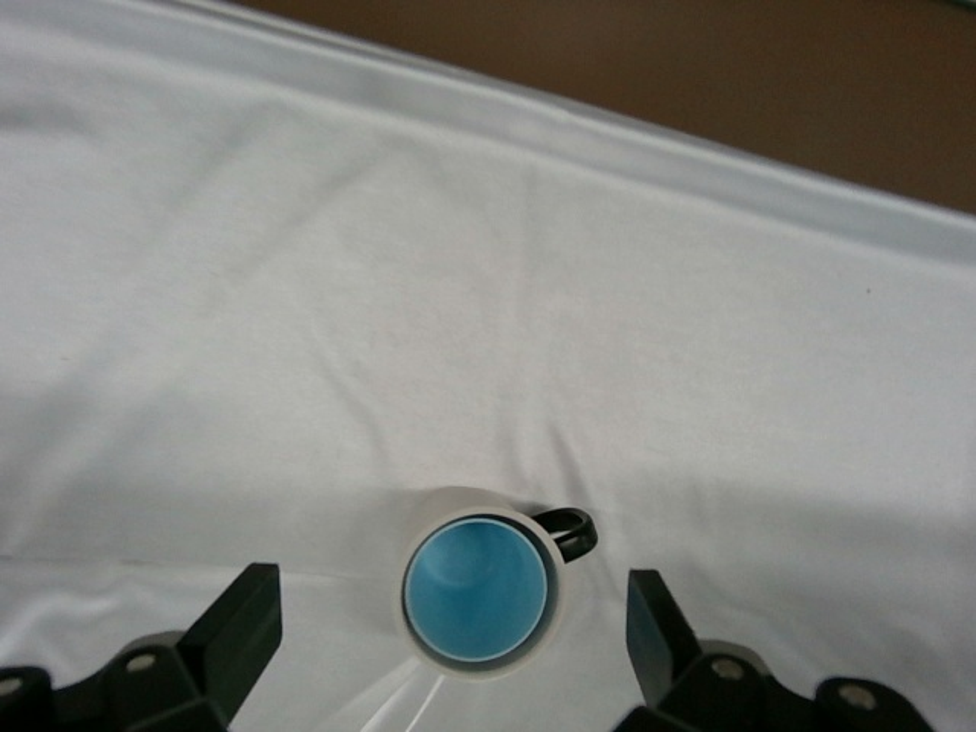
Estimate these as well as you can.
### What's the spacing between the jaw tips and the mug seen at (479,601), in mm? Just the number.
224

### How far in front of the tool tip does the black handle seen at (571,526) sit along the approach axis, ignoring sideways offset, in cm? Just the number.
22.1

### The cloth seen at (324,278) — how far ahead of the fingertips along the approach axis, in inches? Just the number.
9.2

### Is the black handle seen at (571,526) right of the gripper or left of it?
right

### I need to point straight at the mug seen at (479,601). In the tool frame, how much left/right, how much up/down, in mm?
right by 2 / down by 101

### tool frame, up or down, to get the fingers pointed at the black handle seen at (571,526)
down

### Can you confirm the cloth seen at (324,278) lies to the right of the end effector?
no

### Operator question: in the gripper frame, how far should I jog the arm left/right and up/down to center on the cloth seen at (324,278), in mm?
left by 101 / up by 104

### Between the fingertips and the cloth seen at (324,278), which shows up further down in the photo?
the fingertips

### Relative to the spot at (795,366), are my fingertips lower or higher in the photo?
lower

